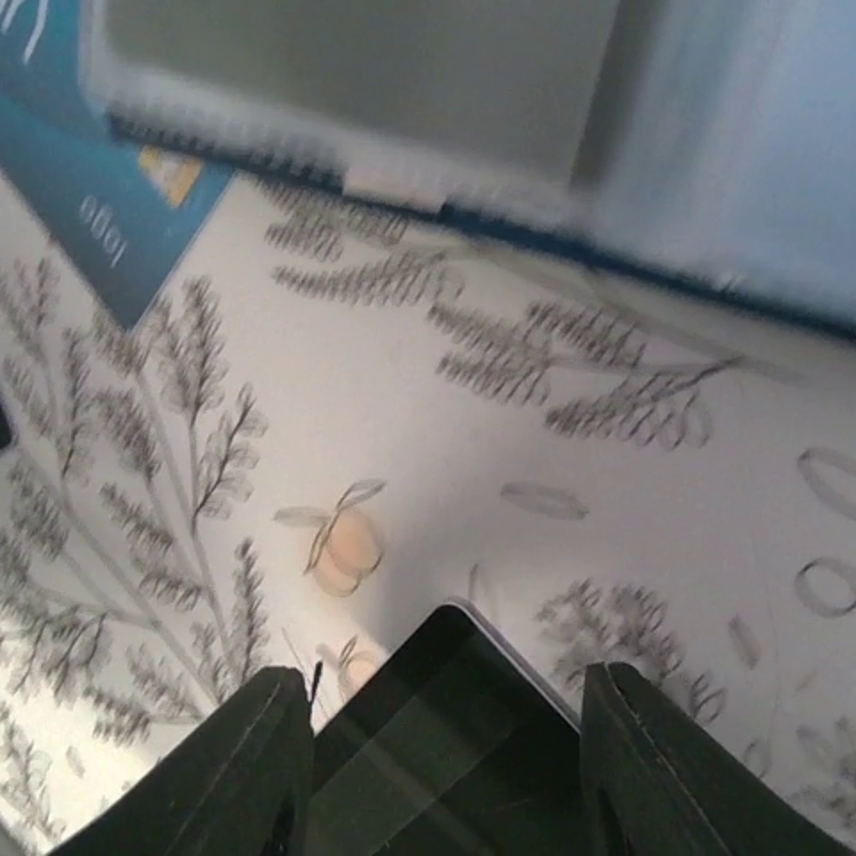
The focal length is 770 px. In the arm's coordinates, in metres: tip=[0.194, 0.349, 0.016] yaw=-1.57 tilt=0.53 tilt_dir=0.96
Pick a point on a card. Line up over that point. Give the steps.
Card: at (452, 723)
Going straight down, the gripper lands at: (485, 676)
Offset right in the image ≈ -0.005 m
Offset up in the image ≈ -0.008 m
Image right, in the arm's axes = (cos(yaw), sin(yaw)) = (cos(-1.57), sin(-1.57)) = (0.001, -1.000)
Image up, in the arm's axes = (-sin(yaw), cos(yaw)) = (1.000, 0.001)
Move = offset right × image right + offset up × image up = -0.005 × (0.001, -1.000) + (-0.008) × (1.000, 0.001) = (-0.008, 0.005) m
Goal = tip + move = (0.194, 0.349) + (-0.008, 0.005) = (0.186, 0.354) m
Length of the move = √((-0.008)² + 0.005²) = 0.009 m
Already lined up (within 0.02 m)? 0.009 < 0.02, so yes
